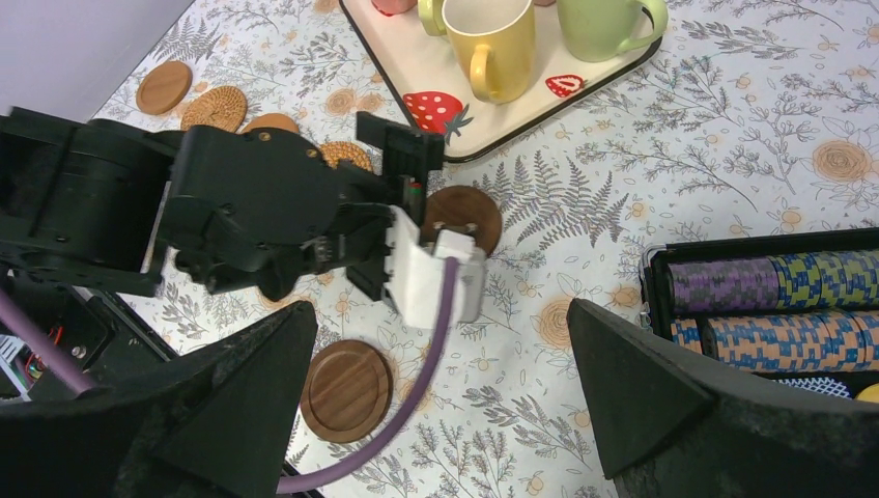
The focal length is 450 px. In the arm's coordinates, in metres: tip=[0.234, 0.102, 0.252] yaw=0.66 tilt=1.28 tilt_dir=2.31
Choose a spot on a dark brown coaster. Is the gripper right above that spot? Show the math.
Dark brown coaster: pixel (346, 391)
Spot straight below the gripper: (524, 386)
Offset right in the image ≈ -0.158 m
Offset up in the image ≈ 0.000 m
Image right, in the arm's axes = (cos(yaw), sin(yaw)) = (cos(0.66), sin(0.66)) = (0.790, 0.613)
Image up, in the arm's axes = (-sin(yaw), cos(yaw)) = (-0.613, 0.790)
Move = offset right × image right + offset up × image up = -0.158 × (0.790, 0.613) + 0.000 × (-0.613, 0.790) = (-0.125, -0.097) m
Target = tip + move = (0.234, 0.102) + (-0.125, -0.097) = (0.109, 0.005) m
Distance to move = √((-0.125)² + (-0.097)²) = 0.158 m
Lined up (within 0.02 m)? 0.158 ≥ 0.02, so no
